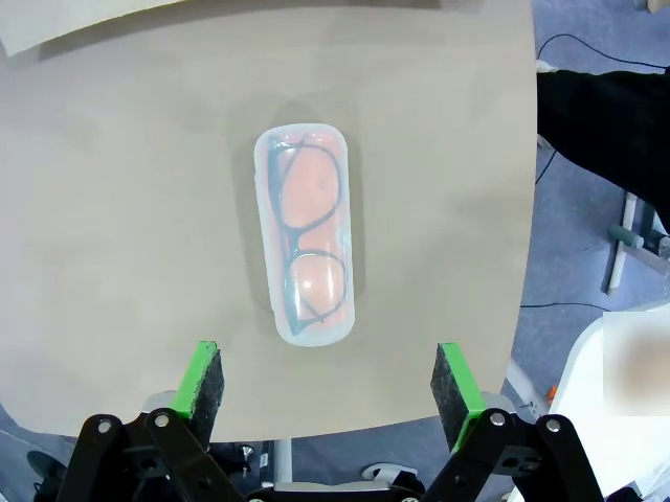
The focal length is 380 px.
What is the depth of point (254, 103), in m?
0.239
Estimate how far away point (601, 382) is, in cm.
41.0
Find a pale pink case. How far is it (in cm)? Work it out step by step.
Pixel: (309, 233)
Edges: (262, 237), (351, 233)
Size in pixels = √((351 - 262)² + (237 - 233)²) = 89 px
True size ≈ 6.5 cm
Depth = focal length · true size / size in pixels = 380 · 6.5 / 89 = 27.8 cm
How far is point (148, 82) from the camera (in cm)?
22.3
